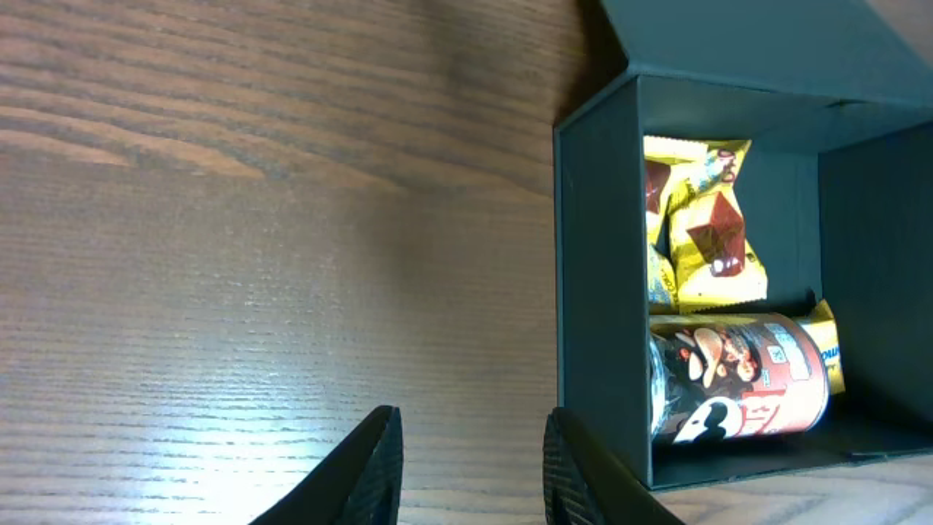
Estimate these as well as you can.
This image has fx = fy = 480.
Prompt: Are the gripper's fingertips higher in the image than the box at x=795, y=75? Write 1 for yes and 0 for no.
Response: 0

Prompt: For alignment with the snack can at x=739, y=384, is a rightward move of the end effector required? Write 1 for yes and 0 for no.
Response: 1

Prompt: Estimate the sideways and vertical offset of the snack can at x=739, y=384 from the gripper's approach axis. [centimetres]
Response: right 12.5 cm, down 7.5 cm

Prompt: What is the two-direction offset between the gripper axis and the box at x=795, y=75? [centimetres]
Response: right 16.1 cm, up 5.4 cm

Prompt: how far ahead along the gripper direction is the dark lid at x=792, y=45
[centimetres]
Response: approximately 20.0 cm

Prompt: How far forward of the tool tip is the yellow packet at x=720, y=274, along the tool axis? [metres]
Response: approximately 0.157 m

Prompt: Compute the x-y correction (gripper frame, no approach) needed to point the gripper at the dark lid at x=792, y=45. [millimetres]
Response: right 168 mm, up 66 mm

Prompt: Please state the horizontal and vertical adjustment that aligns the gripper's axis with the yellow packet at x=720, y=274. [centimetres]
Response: right 13.6 cm, down 4.6 cm

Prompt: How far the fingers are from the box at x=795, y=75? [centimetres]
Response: approximately 24.6 cm

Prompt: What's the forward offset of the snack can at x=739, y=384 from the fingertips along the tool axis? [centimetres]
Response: approximately 10.1 cm

